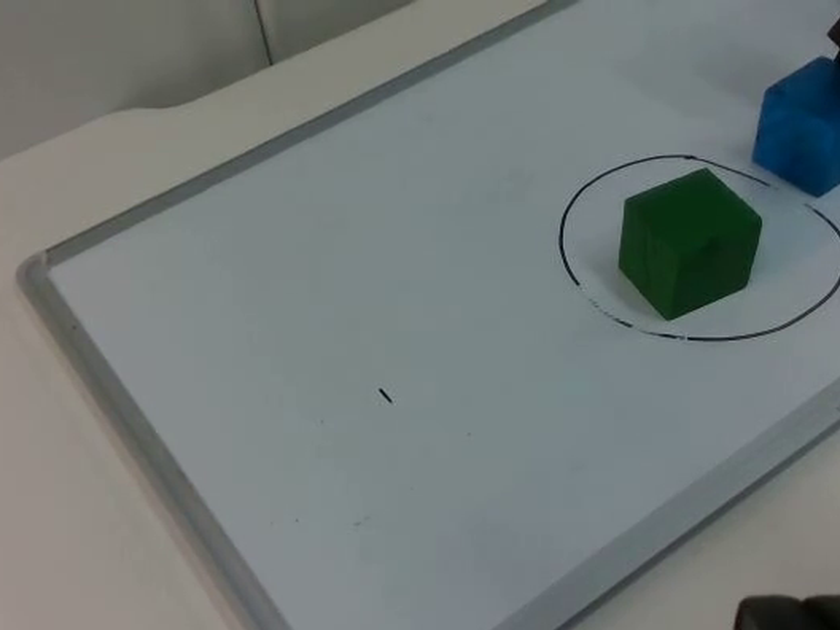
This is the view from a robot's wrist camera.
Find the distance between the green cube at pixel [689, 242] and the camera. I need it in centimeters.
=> Roughly 48.2 centimeters
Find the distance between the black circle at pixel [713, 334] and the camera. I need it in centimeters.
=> Roughly 50.7 centimeters
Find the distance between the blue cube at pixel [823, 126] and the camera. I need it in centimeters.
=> Roughly 53.8 centimeters
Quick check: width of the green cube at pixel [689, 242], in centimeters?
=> Roughly 7.4 centimeters
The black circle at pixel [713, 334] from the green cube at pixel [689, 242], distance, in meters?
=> Roughly 0.054 meters
